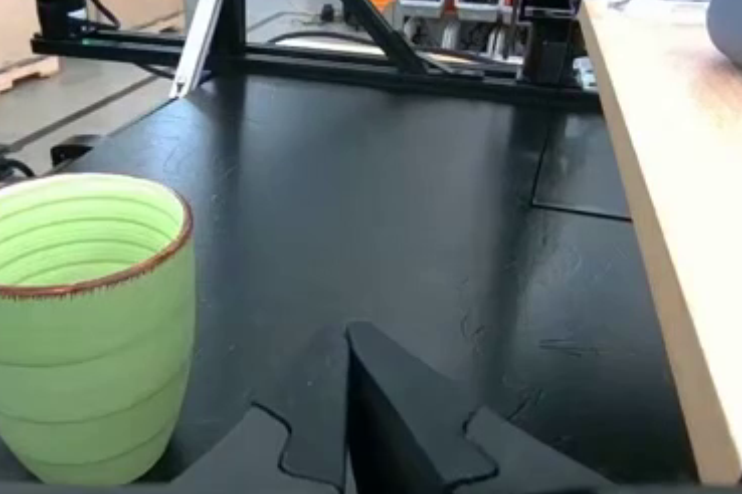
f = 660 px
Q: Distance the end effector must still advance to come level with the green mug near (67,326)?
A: 9.1 centimetres.
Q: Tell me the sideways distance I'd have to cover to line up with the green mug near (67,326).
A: Left: 7.8 centimetres.
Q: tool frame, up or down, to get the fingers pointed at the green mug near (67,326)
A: Down.
